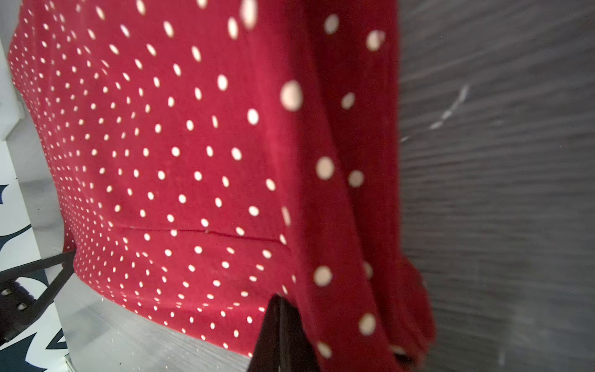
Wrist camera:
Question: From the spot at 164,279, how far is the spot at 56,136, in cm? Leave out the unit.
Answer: 16.9

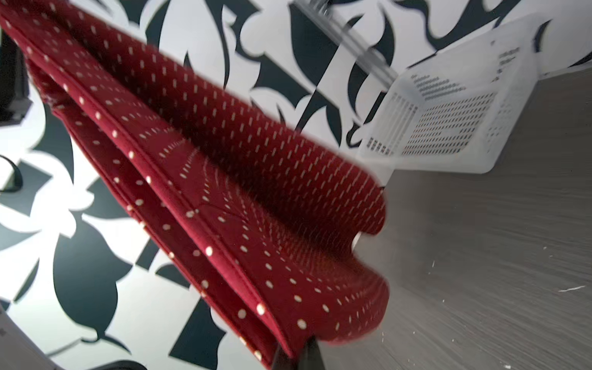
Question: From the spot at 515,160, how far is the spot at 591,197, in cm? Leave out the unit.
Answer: 12.4

